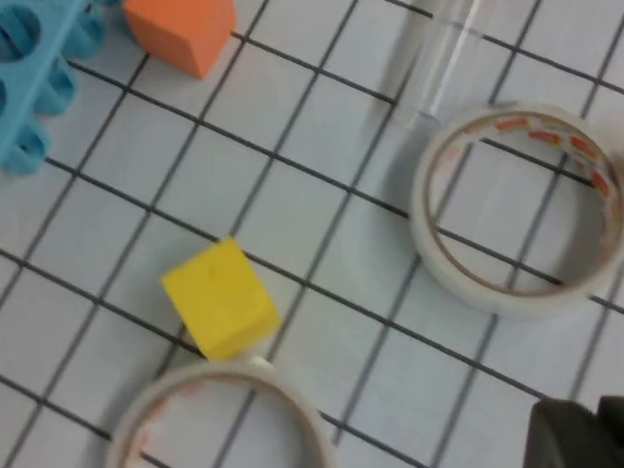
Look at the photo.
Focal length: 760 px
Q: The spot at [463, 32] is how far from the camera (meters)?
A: 0.377 meters.
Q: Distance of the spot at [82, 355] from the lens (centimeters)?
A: 34.1 centimeters.
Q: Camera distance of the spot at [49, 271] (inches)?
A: 14.0 inches.
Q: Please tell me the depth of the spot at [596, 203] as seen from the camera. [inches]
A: 13.7 inches.
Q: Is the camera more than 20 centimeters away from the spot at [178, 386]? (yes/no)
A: Yes.
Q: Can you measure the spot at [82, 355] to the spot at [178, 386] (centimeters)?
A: 5.0 centimeters.
